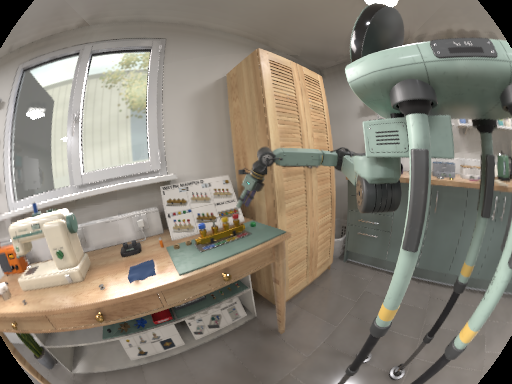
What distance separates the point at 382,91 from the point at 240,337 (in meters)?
1.36

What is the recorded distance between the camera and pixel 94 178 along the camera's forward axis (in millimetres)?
692

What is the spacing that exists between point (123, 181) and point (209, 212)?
1.815 feet

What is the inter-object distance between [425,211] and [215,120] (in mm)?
1223

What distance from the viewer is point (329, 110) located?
197.7cm

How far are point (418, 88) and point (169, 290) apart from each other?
2.636ft

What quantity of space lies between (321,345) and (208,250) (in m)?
0.93

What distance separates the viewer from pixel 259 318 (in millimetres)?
1064

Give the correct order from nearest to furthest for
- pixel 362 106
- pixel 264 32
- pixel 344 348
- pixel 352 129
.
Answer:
pixel 344 348
pixel 264 32
pixel 362 106
pixel 352 129

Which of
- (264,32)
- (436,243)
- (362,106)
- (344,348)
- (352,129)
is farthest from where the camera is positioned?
(352,129)

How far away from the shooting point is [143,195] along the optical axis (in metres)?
0.90

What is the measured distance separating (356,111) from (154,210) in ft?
7.20

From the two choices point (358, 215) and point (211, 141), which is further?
point (358, 215)

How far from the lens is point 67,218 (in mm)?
379

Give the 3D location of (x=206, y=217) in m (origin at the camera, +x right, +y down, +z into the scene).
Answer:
(-0.265, 0.136, 0.914)

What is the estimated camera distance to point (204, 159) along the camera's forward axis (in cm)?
112.4

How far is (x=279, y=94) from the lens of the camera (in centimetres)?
94.3

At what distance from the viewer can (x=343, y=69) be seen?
163.7cm

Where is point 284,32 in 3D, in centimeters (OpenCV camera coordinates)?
(25.9, -144.8, 112.8)

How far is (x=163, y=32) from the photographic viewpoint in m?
0.78

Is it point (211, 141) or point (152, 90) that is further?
point (211, 141)

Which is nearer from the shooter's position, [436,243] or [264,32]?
[436,243]

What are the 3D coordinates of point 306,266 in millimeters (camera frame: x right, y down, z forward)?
(387, 570, 1234)
